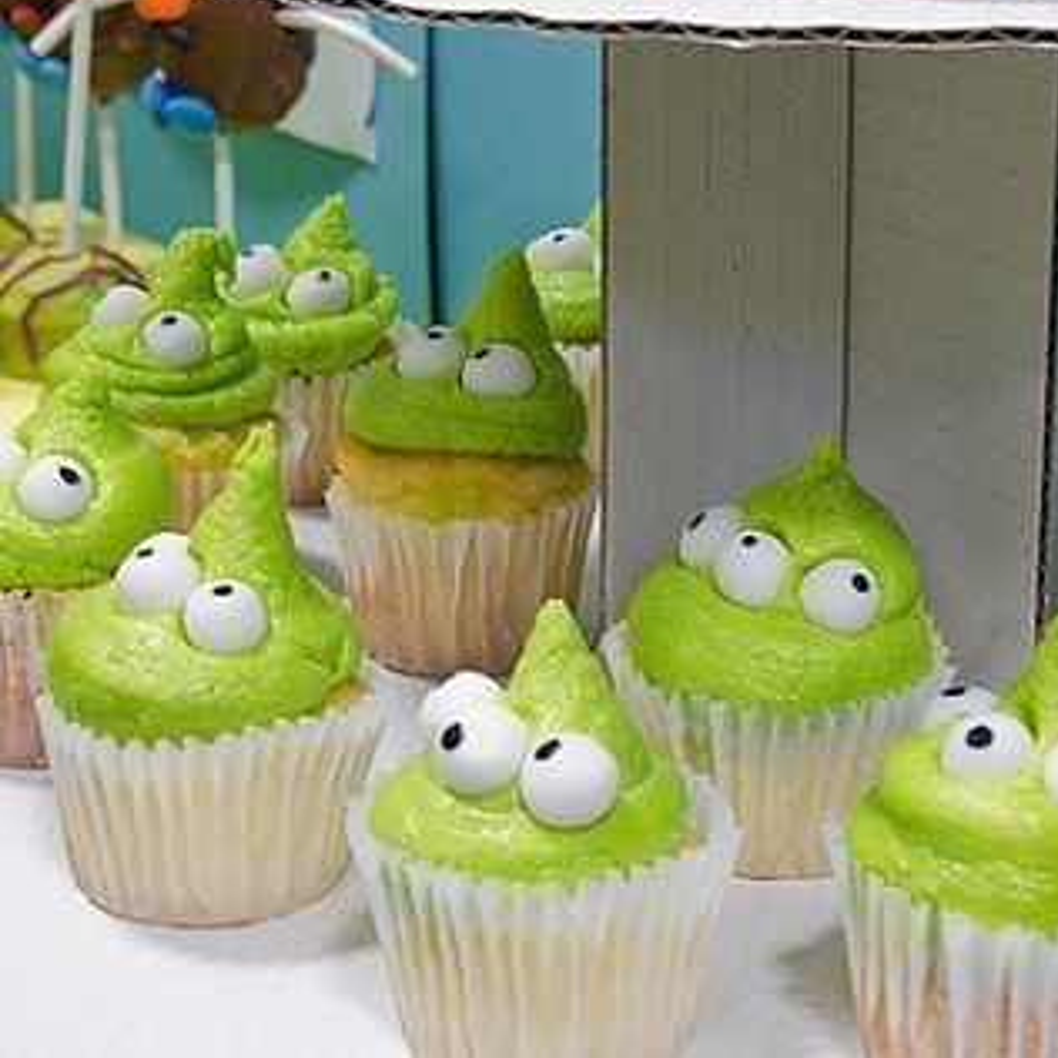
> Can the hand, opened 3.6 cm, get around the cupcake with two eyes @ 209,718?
Nope.
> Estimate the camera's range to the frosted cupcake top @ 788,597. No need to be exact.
80 cm.
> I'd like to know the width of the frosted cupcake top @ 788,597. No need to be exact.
6 cm.
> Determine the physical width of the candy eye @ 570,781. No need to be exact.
2 cm.
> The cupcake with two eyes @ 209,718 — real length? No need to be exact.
10 cm.
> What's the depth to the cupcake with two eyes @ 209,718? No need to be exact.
78 cm.
